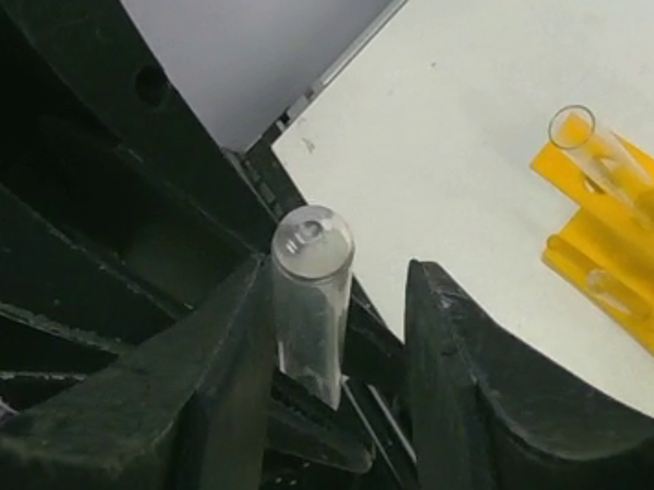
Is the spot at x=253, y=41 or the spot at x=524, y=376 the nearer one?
The spot at x=524, y=376.
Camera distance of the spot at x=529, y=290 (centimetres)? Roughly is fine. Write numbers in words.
Forty-nine centimetres.
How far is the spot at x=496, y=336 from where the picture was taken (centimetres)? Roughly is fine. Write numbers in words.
Ten centimetres.
